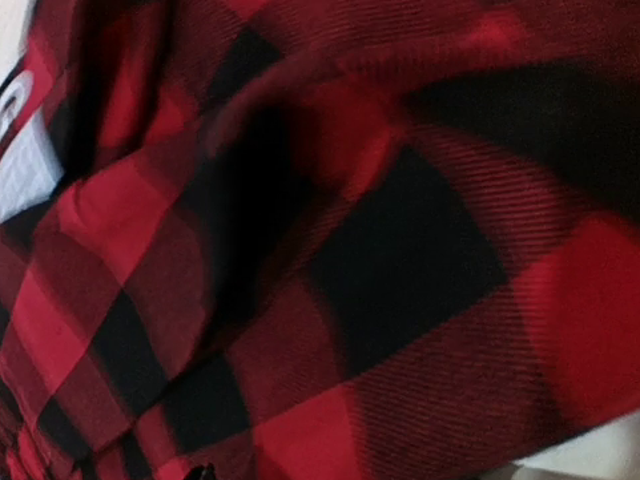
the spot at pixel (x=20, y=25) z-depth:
21.3 cm
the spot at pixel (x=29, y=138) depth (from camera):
14.5 cm
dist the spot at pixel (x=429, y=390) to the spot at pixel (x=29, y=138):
15.9 cm
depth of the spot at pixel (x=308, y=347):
9.8 cm
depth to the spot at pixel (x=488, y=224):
7.3 cm
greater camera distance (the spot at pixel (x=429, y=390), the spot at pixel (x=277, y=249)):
The spot at pixel (x=277, y=249)
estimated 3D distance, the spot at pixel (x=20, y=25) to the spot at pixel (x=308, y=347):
26.2 cm
